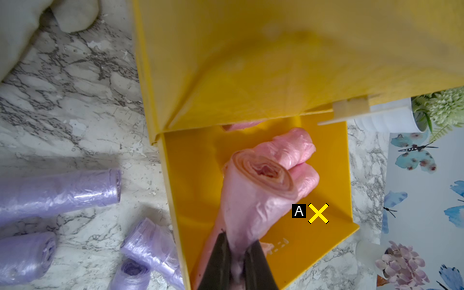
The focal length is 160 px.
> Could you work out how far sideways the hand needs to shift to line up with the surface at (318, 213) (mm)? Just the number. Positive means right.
102
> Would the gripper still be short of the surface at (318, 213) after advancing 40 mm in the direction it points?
yes
